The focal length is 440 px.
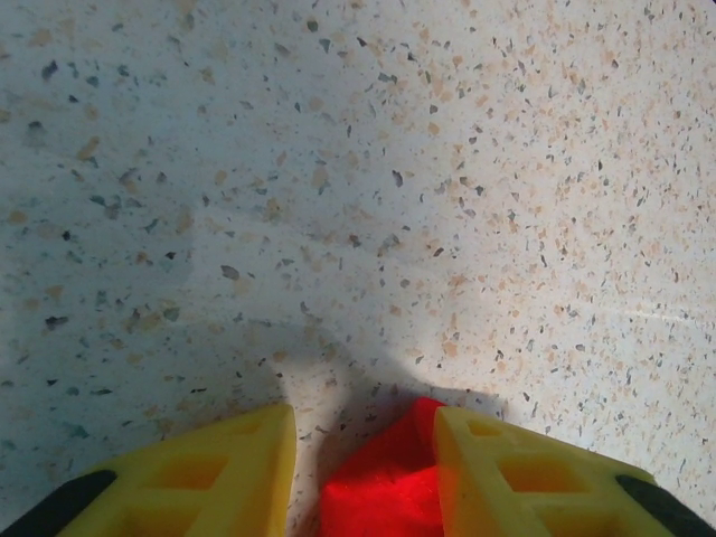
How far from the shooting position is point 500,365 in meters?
0.124

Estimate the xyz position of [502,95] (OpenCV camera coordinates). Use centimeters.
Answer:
(3.9, -4.7, 11.7)

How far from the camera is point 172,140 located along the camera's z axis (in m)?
0.079

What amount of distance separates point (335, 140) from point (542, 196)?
0.068 meters

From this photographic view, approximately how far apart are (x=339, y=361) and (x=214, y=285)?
33 millimetres

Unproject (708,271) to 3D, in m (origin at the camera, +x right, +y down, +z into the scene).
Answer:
(0.146, 0.001, 0.180)

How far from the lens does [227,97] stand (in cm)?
8.3

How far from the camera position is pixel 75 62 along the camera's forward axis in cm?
7.1

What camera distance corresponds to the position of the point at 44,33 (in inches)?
2.72

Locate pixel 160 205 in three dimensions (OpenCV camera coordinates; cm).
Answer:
(-3.6, -1.1, 7.9)

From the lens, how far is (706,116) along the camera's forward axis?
0.169 m

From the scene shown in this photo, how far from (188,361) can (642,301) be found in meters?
0.155

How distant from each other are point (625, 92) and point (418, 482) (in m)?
0.138

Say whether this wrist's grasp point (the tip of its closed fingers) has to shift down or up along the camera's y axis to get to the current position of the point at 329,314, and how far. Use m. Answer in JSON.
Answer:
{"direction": "up", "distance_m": 0.024}

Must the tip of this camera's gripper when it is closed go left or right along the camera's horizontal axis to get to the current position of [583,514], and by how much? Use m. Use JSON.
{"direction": "right", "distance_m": 0.029}

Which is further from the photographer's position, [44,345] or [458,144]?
[458,144]

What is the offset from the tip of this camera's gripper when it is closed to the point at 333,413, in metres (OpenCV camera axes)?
(-0.007, -0.001, 0.007)

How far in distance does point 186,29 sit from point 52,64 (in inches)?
0.90

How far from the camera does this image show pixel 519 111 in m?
0.120

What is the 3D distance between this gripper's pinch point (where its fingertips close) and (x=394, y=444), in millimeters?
15

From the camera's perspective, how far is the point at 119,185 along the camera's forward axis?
76mm

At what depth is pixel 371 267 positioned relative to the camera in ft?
0.333

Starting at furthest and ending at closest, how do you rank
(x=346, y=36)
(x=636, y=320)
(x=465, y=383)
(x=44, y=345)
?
1. (x=636, y=320)
2. (x=465, y=383)
3. (x=346, y=36)
4. (x=44, y=345)

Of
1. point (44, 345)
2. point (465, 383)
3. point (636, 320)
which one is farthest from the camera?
point (636, 320)

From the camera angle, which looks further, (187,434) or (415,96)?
(415,96)

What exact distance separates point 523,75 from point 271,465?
11.6 cm

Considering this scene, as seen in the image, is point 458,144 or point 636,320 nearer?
point 458,144
